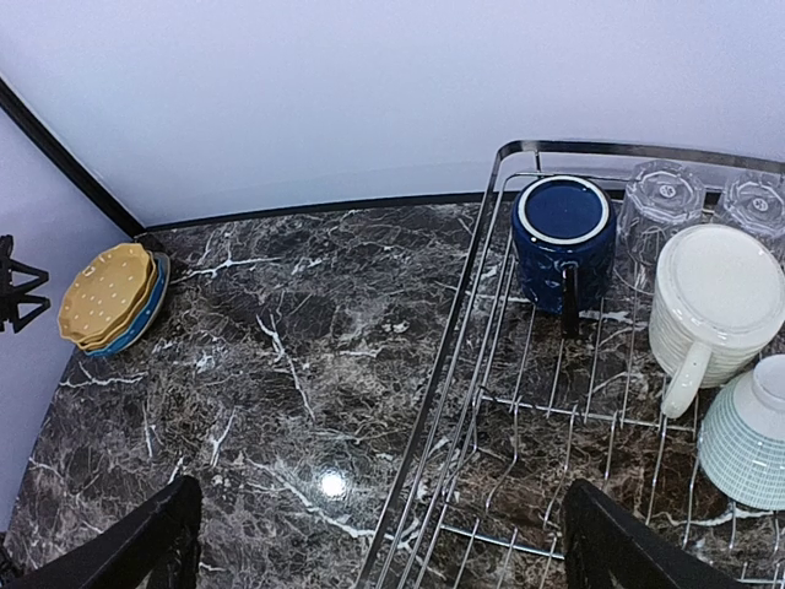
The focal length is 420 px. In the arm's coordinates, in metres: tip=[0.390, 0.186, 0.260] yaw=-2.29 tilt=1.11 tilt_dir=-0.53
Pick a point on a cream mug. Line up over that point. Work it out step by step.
Cream mug: pixel (718, 307)
Where the gripper would land: (493, 537)
Offset right in the picture ≈ 0.176 m
Offset up in the picture ≈ 0.102 m
Picture right, in the arm's axes = (cos(yaw), sin(yaw)) = (cos(-2.29), sin(-2.29)) = (-0.659, -0.752)
Picture up, in the arm's axes = (-sin(yaw), cos(yaw)) = (0.752, -0.659)
Move = offset right × picture right + offset up × picture up = 0.176 × (-0.659, -0.752) + 0.102 × (0.752, -0.659) = (-0.039, -0.200) m
Goal = tip + move = (0.390, 0.186) + (-0.039, -0.200) = (0.351, -0.014) m
Distance to move = √((-0.039)² + (-0.200)²) = 0.204 m
Lined up before the move (within 0.02 m)? 0.204 ≥ 0.02, so no
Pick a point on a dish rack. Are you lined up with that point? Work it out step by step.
Dish rack: pixel (530, 410)
Where the gripper would land: (493, 537)
Offset right in the picture ≈ 0.041 m
Offset up in the picture ≈ 0.102 m
Picture right, in the arm's axes = (cos(yaw), sin(yaw)) = (cos(-2.29), sin(-2.29)) = (-0.659, -0.752)
Picture up, in the arm's axes = (-sin(yaw), cos(yaw)) = (0.752, -0.659)
Move = offset right × picture right + offset up × picture up = 0.041 × (-0.659, -0.752) + 0.102 × (0.752, -0.659) = (0.050, -0.098) m
Goal = tip + move = (0.390, 0.186) + (0.050, -0.098) = (0.440, 0.088) m
Distance to move = √(0.050² + (-0.098)²) = 0.110 m
Lined up (within 0.02 m)? 0.110 ≥ 0.02, so no
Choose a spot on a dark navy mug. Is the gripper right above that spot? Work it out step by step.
Dark navy mug: pixel (562, 214)
Where the gripper would land: (493, 537)
Offset right in the picture ≈ 0.094 m
Offset up in the picture ≈ 0.206 m
Picture right, in the arm's axes = (cos(yaw), sin(yaw)) = (cos(-2.29), sin(-2.29)) = (-0.659, -0.752)
Picture up, in the arm's axes = (-sin(yaw), cos(yaw)) = (0.752, -0.659)
Move = offset right × picture right + offset up × picture up = 0.094 × (-0.659, -0.752) + 0.206 × (0.752, -0.659) = (0.093, -0.206) m
Goal = tip + move = (0.390, 0.186) + (0.093, -0.206) = (0.483, -0.020) m
Distance to move = √(0.093² + (-0.206)²) = 0.226 m
Lined up (within 0.02 m)? 0.226 ≥ 0.02, so no
